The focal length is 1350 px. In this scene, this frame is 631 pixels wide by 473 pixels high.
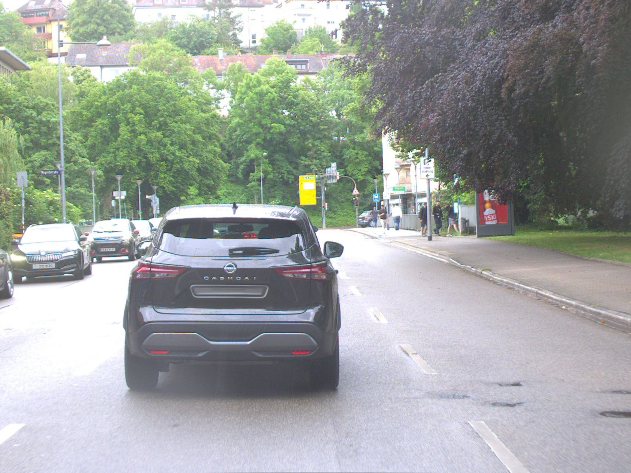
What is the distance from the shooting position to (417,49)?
128 feet

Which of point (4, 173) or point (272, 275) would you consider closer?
point (272, 275)

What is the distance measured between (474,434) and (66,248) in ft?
85.5

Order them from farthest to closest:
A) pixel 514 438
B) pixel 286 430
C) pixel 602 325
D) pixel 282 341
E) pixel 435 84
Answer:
pixel 435 84 > pixel 602 325 > pixel 282 341 > pixel 286 430 > pixel 514 438

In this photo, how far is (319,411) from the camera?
1059 centimetres

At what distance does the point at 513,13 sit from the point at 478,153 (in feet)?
18.7

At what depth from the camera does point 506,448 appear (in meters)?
8.79

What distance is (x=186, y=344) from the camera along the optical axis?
10.5m

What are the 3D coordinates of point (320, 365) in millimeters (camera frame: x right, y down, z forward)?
(41, 997, 10540)

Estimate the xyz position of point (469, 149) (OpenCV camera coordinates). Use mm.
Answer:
(4685, -2621, 41194)

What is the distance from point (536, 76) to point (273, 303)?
22.3 metres

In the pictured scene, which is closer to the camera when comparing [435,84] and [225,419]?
[225,419]

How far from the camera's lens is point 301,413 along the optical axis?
10460mm

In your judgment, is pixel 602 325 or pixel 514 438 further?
pixel 602 325

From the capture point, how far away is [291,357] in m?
10.6

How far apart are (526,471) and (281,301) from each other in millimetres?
3050

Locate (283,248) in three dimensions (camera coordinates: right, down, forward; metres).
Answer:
(-0.25, 0.09, 10.68)

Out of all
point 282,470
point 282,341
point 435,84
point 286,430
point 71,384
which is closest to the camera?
point 282,470

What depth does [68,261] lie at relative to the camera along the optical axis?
34180 mm

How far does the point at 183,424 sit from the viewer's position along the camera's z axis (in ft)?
33.2

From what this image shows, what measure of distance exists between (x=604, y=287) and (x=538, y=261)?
10656 mm

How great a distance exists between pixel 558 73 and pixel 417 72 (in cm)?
474

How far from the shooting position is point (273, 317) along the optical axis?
1059cm
